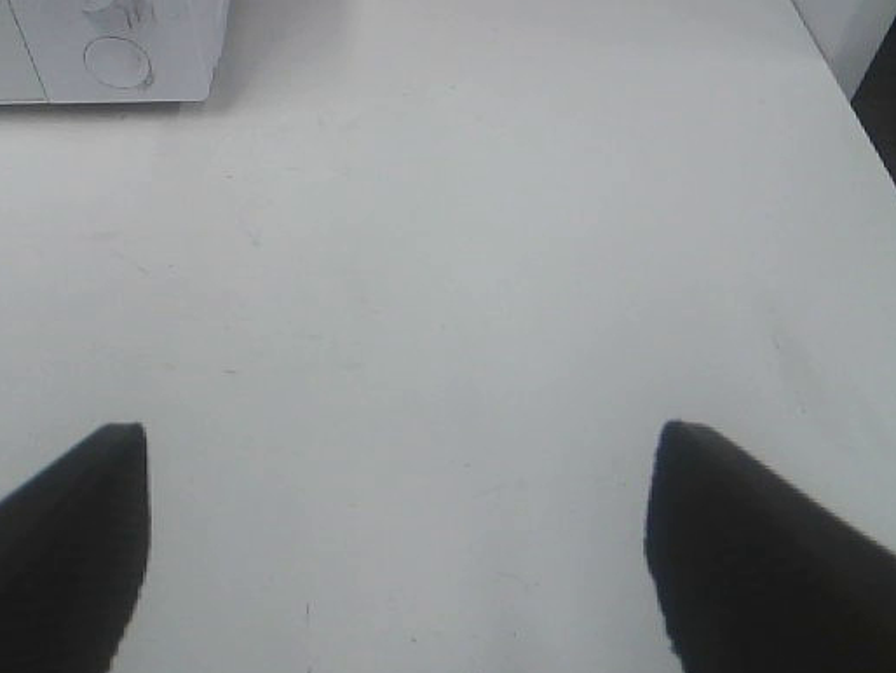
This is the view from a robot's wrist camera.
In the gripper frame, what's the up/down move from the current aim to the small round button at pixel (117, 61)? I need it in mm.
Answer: up 1 millimeter
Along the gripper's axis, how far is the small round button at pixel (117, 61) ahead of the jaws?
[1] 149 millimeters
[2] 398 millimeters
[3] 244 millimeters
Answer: 2
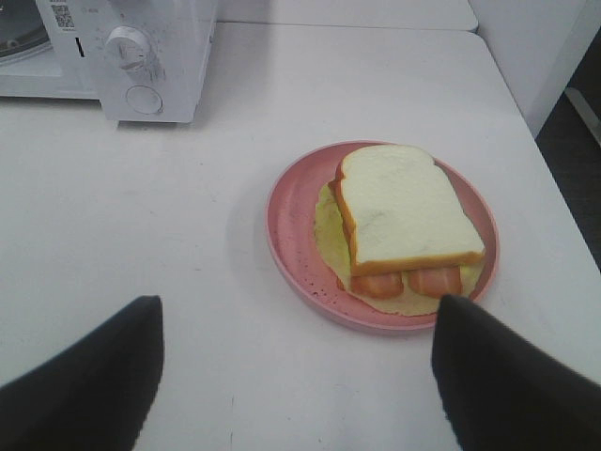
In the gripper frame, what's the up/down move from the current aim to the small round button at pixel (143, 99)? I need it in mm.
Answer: up 4 millimeters
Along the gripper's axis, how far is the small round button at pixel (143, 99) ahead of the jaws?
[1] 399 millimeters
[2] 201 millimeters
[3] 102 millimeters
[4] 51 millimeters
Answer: 1
